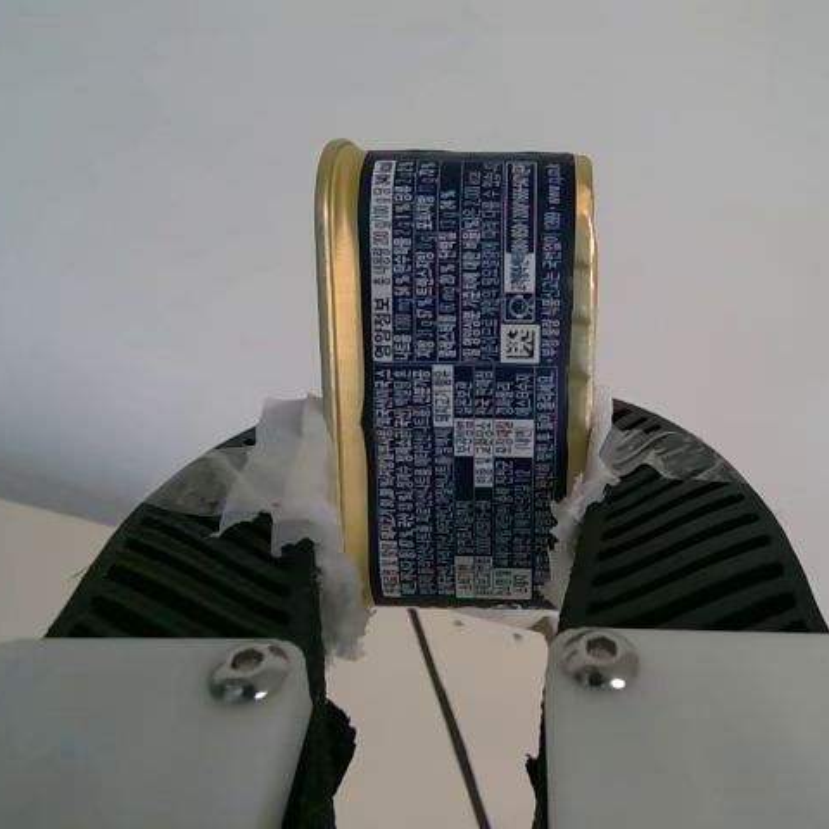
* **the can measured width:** 0.05 metres
